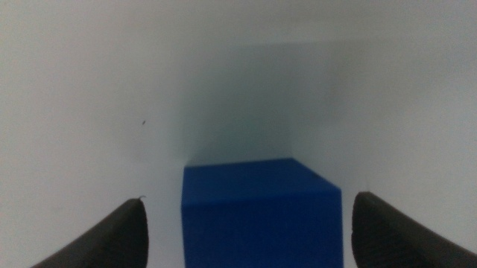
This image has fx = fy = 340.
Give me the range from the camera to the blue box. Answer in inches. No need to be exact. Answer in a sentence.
It's 4in away.
